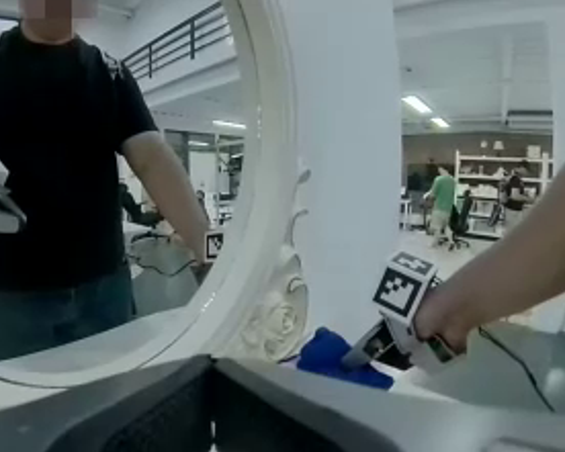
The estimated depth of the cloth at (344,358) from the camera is 48.4 cm.
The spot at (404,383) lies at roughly 60.9 cm from the camera.
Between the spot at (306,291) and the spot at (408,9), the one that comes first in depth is the spot at (306,291).
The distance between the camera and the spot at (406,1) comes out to 236.3 cm.
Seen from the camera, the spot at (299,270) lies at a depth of 51.1 cm.
